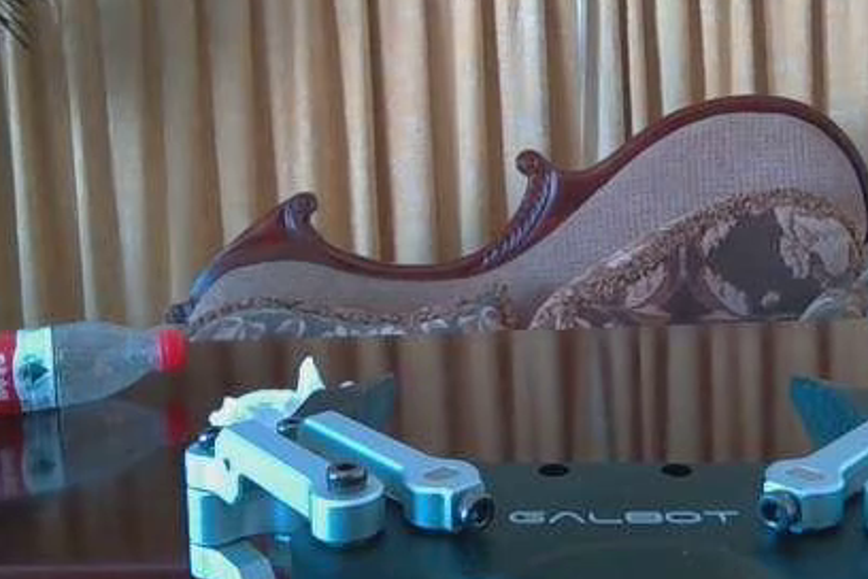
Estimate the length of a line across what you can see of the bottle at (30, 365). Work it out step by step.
Actual size ≈ 5.7 cm
Opposite edges: (26, 330), (37, 408)
Size in the image = √((37 - 26)² + (408 - 330)²) = 79 px
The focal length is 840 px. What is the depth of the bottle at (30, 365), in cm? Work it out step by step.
Depth = focal length · actual size / size in the image = 840 · 5.7 / 79 = 60.6 cm
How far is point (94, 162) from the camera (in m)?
2.521
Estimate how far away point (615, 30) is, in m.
2.468
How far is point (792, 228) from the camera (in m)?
1.686
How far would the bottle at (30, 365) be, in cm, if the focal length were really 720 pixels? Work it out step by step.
Depth = focal length · actual size / size in the image = 720 · 5.7 / 79 = 51.9 cm
